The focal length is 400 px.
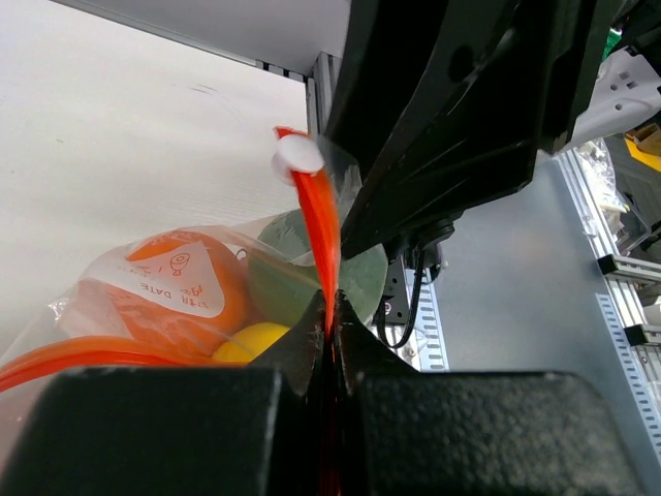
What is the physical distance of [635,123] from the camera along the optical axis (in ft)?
1.162

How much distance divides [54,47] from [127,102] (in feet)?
0.290

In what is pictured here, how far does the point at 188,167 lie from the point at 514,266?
45.9 centimetres

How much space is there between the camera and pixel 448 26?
114 millimetres

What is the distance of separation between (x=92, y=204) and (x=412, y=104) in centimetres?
32.9

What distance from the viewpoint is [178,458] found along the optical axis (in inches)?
1.21

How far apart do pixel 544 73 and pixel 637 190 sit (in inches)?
135.87

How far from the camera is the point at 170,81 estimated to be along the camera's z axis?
1.491ft

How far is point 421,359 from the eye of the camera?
0.439 metres

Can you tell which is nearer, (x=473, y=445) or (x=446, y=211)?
(x=473, y=445)

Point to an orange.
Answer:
[181, 289]

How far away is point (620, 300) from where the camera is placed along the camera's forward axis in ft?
2.177

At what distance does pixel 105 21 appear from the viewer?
45.0 centimetres

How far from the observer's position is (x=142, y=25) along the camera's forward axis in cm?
49.6

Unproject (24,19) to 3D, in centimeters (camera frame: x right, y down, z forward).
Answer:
(-31.3, -23.4, 40.5)

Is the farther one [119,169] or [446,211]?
[119,169]

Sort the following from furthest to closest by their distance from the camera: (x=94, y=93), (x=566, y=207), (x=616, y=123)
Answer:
1. (x=566, y=207)
2. (x=94, y=93)
3. (x=616, y=123)

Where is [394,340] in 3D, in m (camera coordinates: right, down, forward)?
(0.063, 0.094, 0.426)
